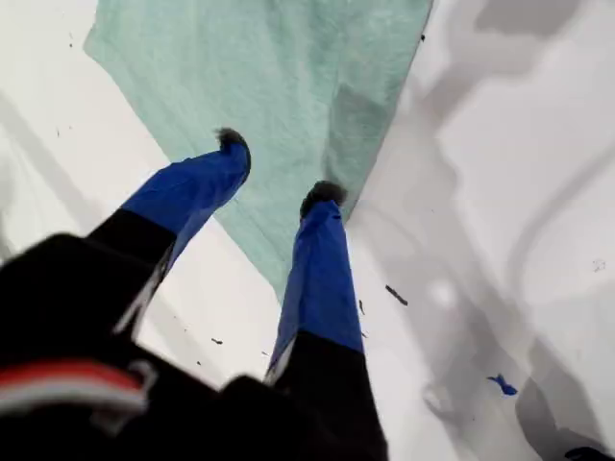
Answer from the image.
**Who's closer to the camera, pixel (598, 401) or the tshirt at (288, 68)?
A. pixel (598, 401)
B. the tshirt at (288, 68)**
A. pixel (598, 401)

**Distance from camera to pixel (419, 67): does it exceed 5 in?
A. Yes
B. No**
A. Yes

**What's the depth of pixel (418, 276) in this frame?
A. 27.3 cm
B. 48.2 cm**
A. 27.3 cm

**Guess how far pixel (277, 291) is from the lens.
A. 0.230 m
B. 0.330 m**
B. 0.330 m

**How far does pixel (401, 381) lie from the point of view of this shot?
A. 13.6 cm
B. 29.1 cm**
B. 29.1 cm

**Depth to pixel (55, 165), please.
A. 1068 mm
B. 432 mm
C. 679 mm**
B. 432 mm

